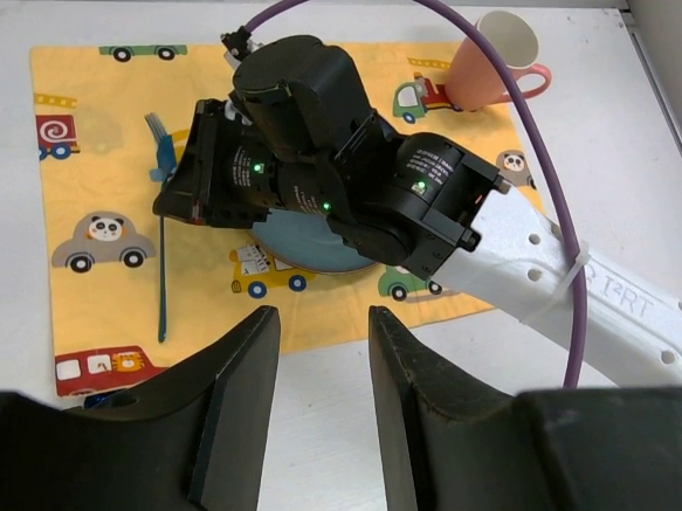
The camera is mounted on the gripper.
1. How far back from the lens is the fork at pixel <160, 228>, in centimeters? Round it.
Looks like 46 cm.
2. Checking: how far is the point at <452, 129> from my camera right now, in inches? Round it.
23 in from the camera.
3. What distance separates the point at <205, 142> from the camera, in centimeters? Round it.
Depth: 35 cm.
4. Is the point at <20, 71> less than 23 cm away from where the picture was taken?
No
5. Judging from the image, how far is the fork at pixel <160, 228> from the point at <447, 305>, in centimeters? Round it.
My estimate is 32 cm.
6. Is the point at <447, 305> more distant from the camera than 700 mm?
No
